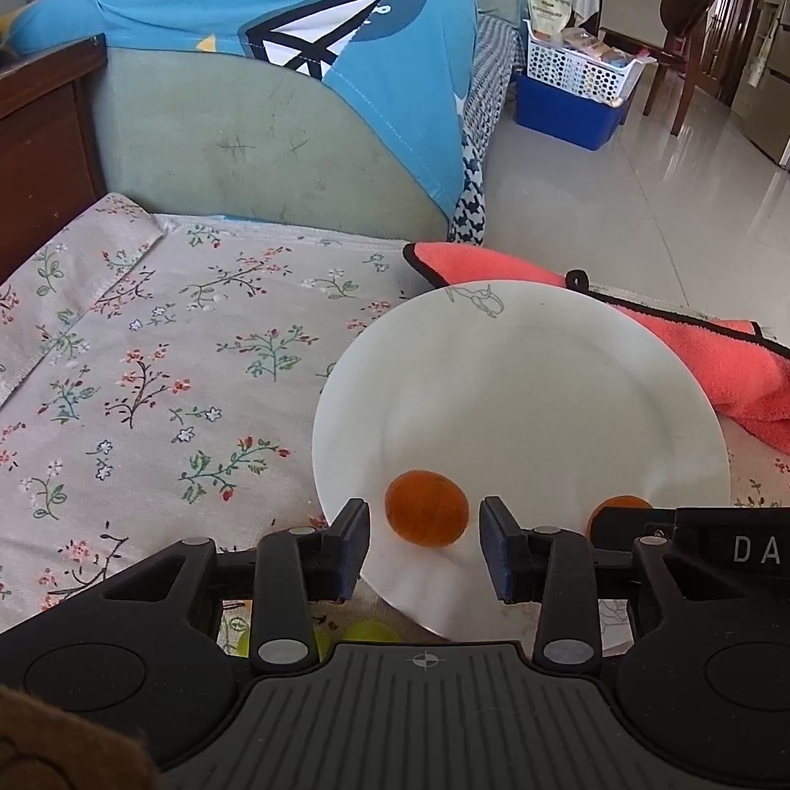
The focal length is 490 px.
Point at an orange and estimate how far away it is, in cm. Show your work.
Position in the image: (427, 508)
Endpoints: (385, 509), (469, 509)
Size in pixels = 469 - 385 = 84 px
True size ≈ 2.6 cm
Depth = focal length × true size / size in pixels = 490 × 2.6 / 84 = 15.2 cm
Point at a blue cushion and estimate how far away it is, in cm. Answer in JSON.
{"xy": [271, 21], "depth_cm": 24.6}
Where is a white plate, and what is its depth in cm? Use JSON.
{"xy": [531, 386], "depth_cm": 25.6}
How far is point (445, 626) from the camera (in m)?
0.171
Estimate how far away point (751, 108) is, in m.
2.412
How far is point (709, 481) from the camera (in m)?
0.212
